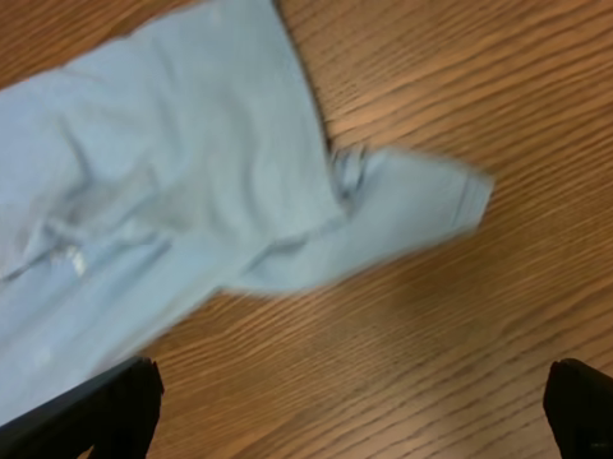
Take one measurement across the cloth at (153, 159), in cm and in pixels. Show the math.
True size ≈ 17.7 cm
Edges: (105, 45), (210, 293)
Apparent size = √((210 − 105)² + (293 − 45)²) = 269 px
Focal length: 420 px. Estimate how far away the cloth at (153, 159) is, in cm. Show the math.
Distance from the camera = focal length × true size ÷ apparent size = 420 × 17.7 ÷ 269 = 27.6 cm
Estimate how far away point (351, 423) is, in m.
0.273
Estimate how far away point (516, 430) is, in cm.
26.3
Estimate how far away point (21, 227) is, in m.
0.284
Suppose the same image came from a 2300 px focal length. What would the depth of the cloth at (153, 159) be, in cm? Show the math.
Distance from the camera = focal length × true size ÷ apparent size = 2300 × 17.7 ÷ 269 = 151.3 cm
